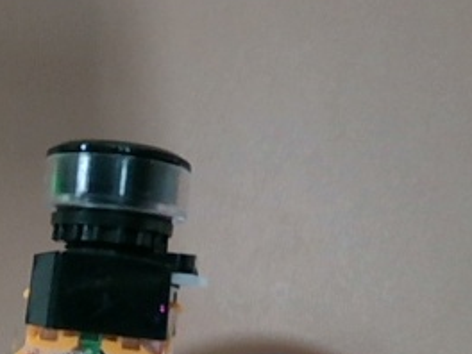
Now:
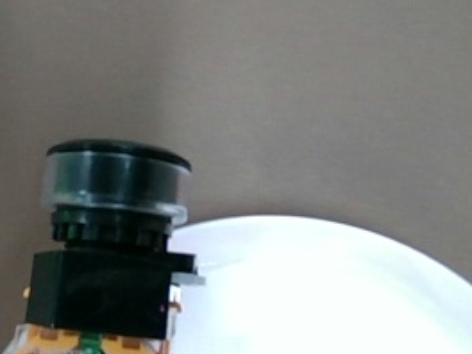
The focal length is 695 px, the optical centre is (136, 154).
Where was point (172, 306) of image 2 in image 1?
moved
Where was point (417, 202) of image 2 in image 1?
[344, 327]
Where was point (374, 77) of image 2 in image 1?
[310, 248]
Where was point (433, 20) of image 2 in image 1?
[347, 206]
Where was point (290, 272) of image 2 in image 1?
out of view
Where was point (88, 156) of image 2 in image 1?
moved
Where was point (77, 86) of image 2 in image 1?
hidden
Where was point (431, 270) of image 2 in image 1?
out of view
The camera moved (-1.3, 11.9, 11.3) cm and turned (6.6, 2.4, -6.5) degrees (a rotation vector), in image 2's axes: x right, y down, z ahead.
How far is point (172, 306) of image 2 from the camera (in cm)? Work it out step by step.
Match in image 1: it moved, so can't triangulate
Depth ≈ 15.6 cm
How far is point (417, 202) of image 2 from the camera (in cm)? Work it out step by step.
Match in image 1: (344, 327)
Lens distortion: small
With the camera's turn undone = (344, 327) rotated by (-6.6, -2.4, 6.5) degrees = (294, 434)
Disparity in y = 434 − 202 = 232 px
Pixels from centre = 434 − 154 = 280 px
Depth = (focal length × move down − pixels from centre × move ahead) / disparity = (695 × 11.9 − 280 × 11.3) / 232 = (8270.5 − 3164) / 232 = 5106.5 / 232 = 22.0 cm
